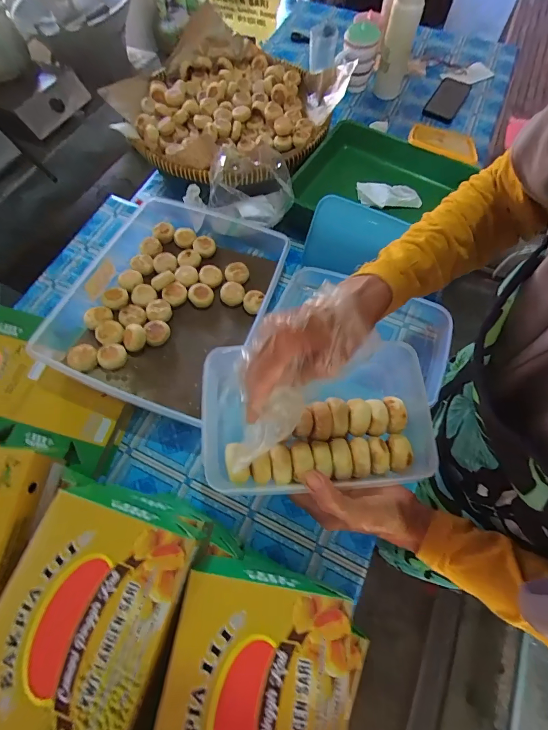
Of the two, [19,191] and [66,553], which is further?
[19,191]

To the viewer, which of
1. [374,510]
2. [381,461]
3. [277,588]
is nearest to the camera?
[277,588]

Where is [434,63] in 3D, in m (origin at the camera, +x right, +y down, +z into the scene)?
(0.419, -0.788, 0.897)

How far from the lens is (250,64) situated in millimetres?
792

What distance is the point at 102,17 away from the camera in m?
1.18

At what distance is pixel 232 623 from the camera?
0.827 ft

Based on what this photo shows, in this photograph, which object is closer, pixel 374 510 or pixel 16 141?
pixel 374 510

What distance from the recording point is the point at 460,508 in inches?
14.61

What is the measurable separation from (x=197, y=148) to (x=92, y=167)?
754mm

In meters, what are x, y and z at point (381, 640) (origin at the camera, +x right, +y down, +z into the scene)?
(0.296, 0.758, 0.946)

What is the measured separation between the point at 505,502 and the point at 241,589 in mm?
248

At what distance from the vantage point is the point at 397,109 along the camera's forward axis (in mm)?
853

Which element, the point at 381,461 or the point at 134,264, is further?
the point at 134,264

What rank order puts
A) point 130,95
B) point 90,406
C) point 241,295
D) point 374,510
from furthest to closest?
point 130,95 > point 241,295 > point 90,406 > point 374,510

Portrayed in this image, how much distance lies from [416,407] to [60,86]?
153.2cm

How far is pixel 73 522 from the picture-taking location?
276mm

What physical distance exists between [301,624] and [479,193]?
39.3cm

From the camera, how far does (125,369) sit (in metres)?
0.53

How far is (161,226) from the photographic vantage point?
24.69 inches

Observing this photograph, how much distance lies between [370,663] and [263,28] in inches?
115.65

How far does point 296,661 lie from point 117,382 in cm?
41.5

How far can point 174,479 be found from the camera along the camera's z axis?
19.19 inches

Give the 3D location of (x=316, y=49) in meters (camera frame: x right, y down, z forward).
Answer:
(0.104, -0.774, 0.842)
